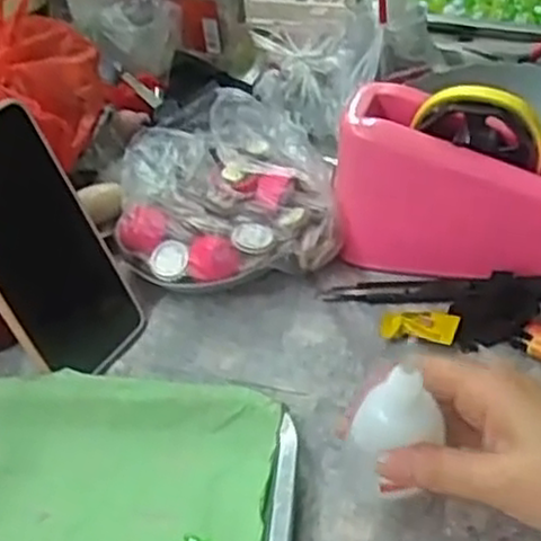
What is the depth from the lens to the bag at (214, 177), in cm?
58.1
